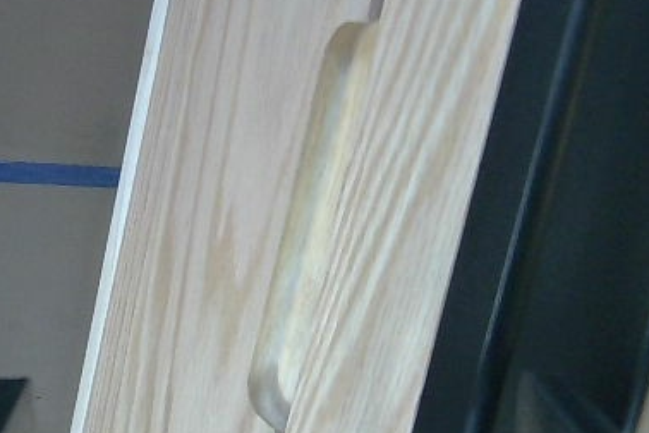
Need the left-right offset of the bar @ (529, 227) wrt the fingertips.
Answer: Right by 4.1 cm.
